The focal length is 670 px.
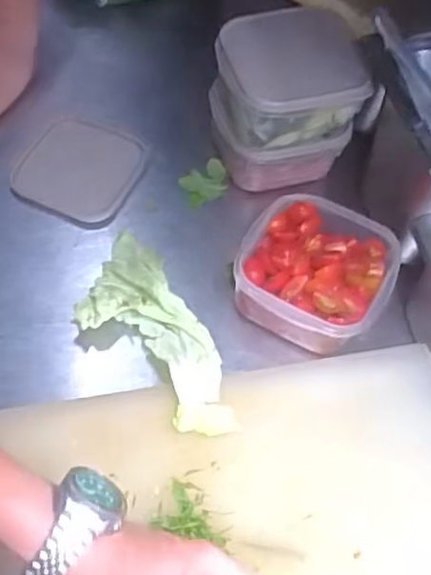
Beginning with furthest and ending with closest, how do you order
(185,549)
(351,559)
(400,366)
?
(400,366)
(351,559)
(185,549)

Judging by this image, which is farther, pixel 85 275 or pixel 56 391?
pixel 85 275

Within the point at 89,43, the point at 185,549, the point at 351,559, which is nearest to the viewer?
the point at 185,549

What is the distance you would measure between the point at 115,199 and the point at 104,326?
136 mm

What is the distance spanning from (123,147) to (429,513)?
0.43m

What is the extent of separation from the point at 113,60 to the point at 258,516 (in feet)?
1.75

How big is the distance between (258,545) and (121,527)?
0.12 meters

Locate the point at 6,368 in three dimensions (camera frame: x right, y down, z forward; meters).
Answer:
(-0.172, 0.067, 0.525)

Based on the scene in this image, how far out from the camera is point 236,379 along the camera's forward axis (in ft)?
1.68

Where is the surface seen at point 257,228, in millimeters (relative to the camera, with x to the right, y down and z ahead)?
(32, -47, 569)

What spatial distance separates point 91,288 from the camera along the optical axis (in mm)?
556

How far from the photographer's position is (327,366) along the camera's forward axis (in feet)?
1.72

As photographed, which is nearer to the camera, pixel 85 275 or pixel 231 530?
pixel 231 530

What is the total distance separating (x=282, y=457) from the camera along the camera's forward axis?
0.48 metres

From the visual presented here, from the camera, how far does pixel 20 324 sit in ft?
1.80

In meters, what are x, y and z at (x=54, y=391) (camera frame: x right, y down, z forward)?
(-0.130, 0.085, 0.522)

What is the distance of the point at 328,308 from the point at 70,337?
8.21 inches

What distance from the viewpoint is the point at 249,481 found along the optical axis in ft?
1.54

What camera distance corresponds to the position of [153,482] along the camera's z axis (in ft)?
1.51

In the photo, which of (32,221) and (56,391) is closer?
(56,391)

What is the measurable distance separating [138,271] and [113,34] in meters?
0.36

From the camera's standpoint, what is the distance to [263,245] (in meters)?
0.56

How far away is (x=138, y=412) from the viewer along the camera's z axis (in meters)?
0.49
